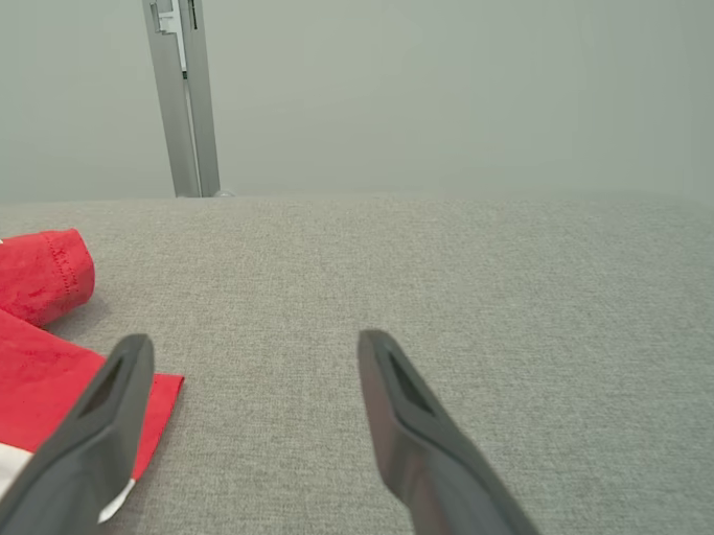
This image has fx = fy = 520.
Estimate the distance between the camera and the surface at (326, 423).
22.8 cm.
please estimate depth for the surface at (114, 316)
27.8 cm.
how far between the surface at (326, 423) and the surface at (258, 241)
17.6 cm.
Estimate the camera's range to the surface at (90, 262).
26.1 cm.
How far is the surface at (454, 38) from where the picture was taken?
72.3 cm.
